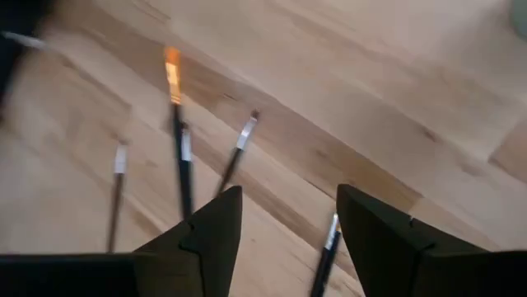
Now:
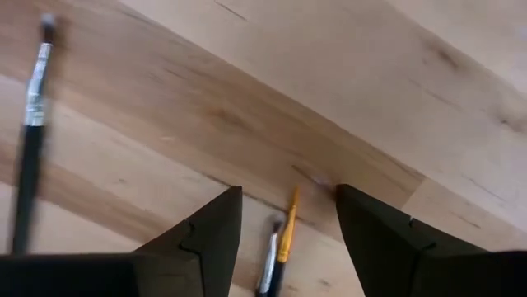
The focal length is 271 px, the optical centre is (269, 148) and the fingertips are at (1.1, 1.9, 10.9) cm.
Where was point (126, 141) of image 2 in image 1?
[275, 161]
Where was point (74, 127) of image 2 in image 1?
[255, 153]
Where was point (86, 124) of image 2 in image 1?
[261, 153]
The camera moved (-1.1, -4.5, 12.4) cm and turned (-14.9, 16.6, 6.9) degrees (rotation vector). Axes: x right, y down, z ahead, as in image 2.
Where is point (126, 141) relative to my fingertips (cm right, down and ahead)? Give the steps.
Match in image 1: (275, 161)
Lens distortion: small
With the camera's turn undone = (275, 161) rotated by (14.9, -16.6, -6.9) degrees = (191, 93)
Shift in x = 191 - 126 = 65 px
Pixels from centre = 191 - 269 = -78 px
Depth = (focal length × move right - pixels from centre × move ahead) / shift = (271 × (-1.1) - (-78) × 12.4) / 65 = (-298.1 - (-967.2)) / 65 = 669.1 / 65 = 10.3 cm
Right of the camera = (x - centre x) × depth / focal length = (126 - 269) × 10.3 / 271 = -5.4 cm
Down from the camera = (y - centre y) × depth / focal length = (141 - 148) × 10.3 / 271 = -0.3 cm
From the fingertips = (right, down, depth) - fingertips = (-5.4, -0.3, 10.3) - (1.1, 1.9, 10.9) = (-6.5, -2.2, -0.6) cm
Between the fingers? no
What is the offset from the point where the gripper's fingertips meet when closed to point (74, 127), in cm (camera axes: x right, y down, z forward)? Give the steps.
Match in image 1: (255, 153)
Lens distortion: small
With the camera's turn undone = (255, 153) rotated by (14.9, -16.6, -6.9) degrees = (167, 86)
Shift in x = 167 - 74 = 93 px
Pixels from centre = 167 - 269 = -102 px
Depth = (focal length × move right - pixels from centre × move ahead) / shift = (271 × (-1.1) - (-102) × 12.4) / 93 = (-298.1 - (-1264.8)) / 93 = 966.7 / 93 = 10.4 cm
Right of the camera = (x - centre x) × depth / focal length = (74 - 269) × 10.4 / 271 = -7.5 cm
Down from the camera = (y - centre y) × depth / focal length = (127 - 148) × 10.4 / 271 = -0.8 cm
From the fingertips = (right, down, depth) - fingertips = (-7.5, -0.8, 10.4) - (1.1, 1.9, 10.9) = (-8.6, -2.7, -0.5) cm
Between the fingers? no
